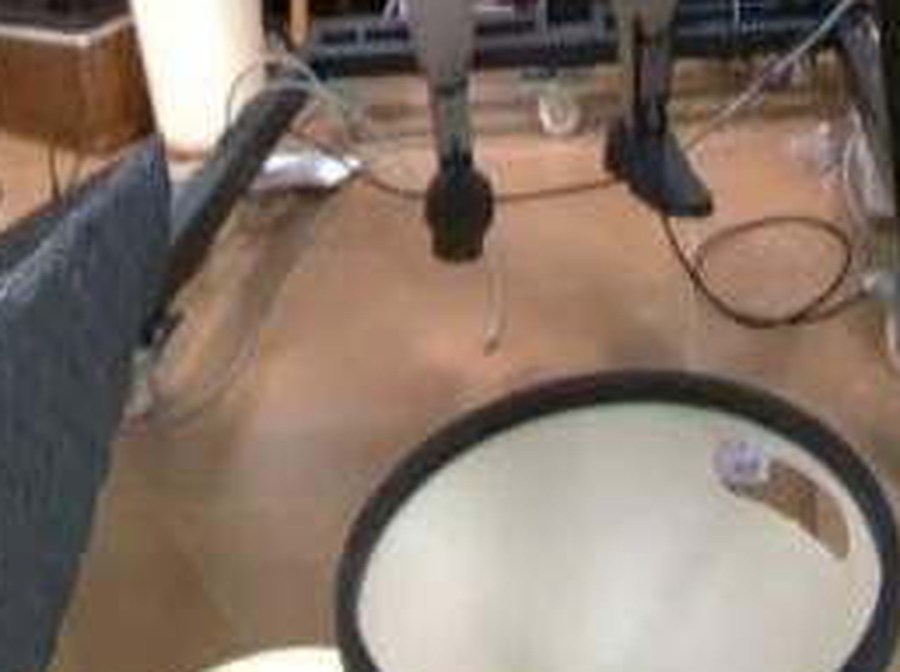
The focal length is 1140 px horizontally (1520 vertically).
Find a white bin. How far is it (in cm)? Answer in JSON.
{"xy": [621, 596], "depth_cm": 58.5}
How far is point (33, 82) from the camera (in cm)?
226.7
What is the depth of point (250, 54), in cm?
216.7
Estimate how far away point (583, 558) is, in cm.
58.2
